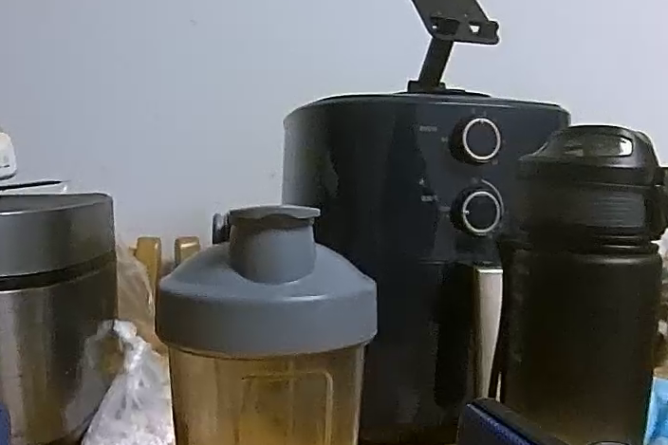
Leaving out the nearer of the grey lid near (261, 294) and the black air fryer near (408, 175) to the camera, is the grey lid the one left?
no
In Hebrew reading order, which of the black air fryer or the grey lid would be read first?
the black air fryer
Measuring in pixels up from the bottom edge of the photo, is the black air fryer at a greater height than the grey lid?
yes
If the grey lid were nudged slightly to the right in the image, would the gap between it and the black air fryer in the photo shrink?
yes
Suppose a radar at the camera lens pinged once. Would the echo off the black air fryer arrive after the echo off the grey lid?
yes
